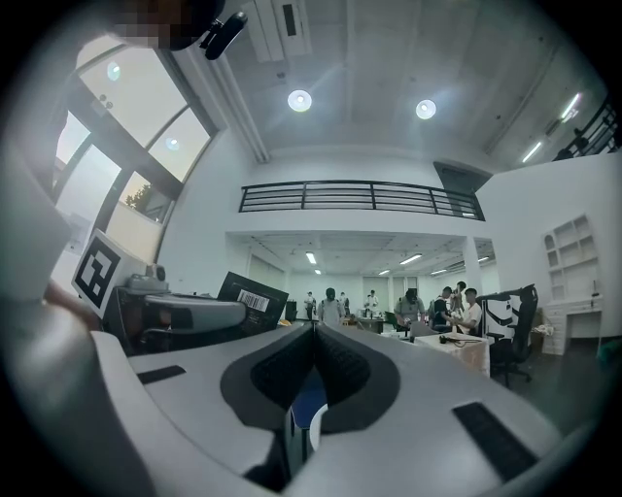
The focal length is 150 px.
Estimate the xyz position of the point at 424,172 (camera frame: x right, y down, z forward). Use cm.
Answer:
(340.1, -236.0, 359.6)

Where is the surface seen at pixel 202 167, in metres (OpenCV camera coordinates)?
(-2.275, -1.665, 2.352)

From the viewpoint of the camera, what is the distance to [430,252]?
4.52m

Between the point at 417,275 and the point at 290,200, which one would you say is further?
the point at 417,275

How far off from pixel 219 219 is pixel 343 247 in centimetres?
346.0

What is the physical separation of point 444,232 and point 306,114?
450.3cm

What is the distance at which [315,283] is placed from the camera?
7.03 meters

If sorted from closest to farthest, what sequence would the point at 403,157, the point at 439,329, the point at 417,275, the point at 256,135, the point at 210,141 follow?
1. the point at 439,329
2. the point at 210,141
3. the point at 256,135
4. the point at 403,157
5. the point at 417,275

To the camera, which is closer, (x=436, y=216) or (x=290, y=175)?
(x=436, y=216)

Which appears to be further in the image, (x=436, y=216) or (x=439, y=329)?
(x=436, y=216)

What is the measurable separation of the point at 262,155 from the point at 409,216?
14.669 feet

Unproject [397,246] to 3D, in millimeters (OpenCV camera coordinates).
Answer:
(2478, -76, 4039)

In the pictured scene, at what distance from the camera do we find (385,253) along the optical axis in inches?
190.85

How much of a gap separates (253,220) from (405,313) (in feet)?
12.99

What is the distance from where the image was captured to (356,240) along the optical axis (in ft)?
12.99

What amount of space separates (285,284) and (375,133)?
23.371 feet

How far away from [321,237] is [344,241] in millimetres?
685

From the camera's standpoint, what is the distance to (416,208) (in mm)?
3134

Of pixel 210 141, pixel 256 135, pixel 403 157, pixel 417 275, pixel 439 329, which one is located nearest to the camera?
pixel 439 329

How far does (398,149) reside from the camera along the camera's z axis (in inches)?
143.08

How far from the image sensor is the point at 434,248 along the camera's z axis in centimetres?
412.1

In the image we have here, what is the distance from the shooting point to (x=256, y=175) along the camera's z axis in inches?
158.89

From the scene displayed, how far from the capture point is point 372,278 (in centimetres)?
734.4
